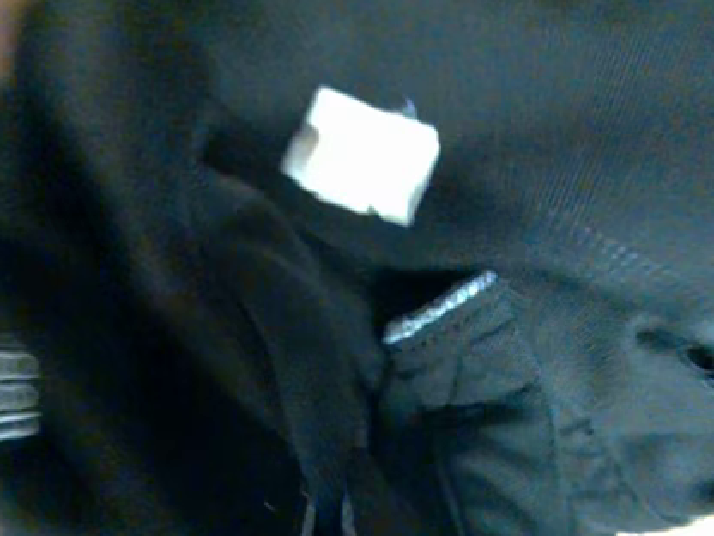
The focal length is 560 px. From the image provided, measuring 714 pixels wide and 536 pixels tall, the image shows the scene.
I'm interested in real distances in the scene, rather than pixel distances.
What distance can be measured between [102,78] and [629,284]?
131 mm

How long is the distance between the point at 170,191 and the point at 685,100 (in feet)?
0.398

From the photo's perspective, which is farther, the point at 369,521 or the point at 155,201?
the point at 155,201

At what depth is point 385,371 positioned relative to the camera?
12.8 cm

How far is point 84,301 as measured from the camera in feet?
0.444

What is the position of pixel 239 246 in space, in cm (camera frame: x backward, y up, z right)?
(-13.0, 0.5, -2.8)

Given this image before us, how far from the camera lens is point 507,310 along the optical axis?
0.125 meters

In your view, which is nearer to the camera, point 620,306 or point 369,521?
point 369,521

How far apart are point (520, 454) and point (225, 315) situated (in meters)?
0.075

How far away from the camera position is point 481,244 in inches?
4.90

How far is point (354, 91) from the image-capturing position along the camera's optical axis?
5.50 inches

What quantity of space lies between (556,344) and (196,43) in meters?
0.116

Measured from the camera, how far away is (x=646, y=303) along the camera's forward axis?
0.123 meters

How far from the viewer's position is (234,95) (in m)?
0.142

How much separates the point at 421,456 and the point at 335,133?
0.079 meters

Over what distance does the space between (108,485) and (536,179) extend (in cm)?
11.7

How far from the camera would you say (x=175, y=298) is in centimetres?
13.1

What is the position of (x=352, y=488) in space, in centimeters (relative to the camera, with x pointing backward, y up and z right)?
(-7.6, -3.0, -0.1)

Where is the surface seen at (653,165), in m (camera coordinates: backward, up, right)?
(-0.125, 0.022, 0.064)

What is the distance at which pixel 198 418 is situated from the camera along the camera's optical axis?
129mm
